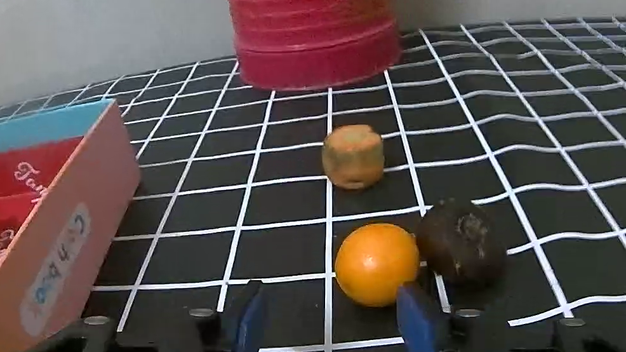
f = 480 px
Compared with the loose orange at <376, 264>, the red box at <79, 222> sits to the left in the photo.
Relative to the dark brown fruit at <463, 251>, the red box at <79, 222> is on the left in the image.
